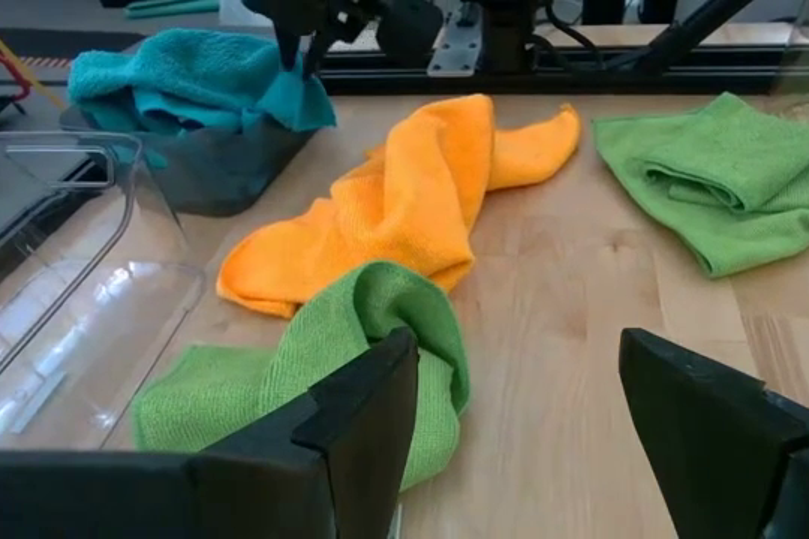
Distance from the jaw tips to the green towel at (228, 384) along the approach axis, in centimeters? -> around 10.2cm
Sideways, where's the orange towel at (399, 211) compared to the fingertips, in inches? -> left: 2.2in
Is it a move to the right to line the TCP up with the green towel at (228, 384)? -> no
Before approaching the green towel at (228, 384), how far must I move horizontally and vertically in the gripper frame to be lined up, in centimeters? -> left: 12.8cm and down: 7.2cm
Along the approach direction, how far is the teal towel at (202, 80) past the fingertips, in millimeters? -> around 314mm
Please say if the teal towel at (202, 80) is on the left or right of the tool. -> left
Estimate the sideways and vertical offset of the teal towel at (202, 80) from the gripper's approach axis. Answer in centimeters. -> left: 22.7cm and up: 7.0cm
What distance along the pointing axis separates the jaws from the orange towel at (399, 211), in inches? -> around 7.5in
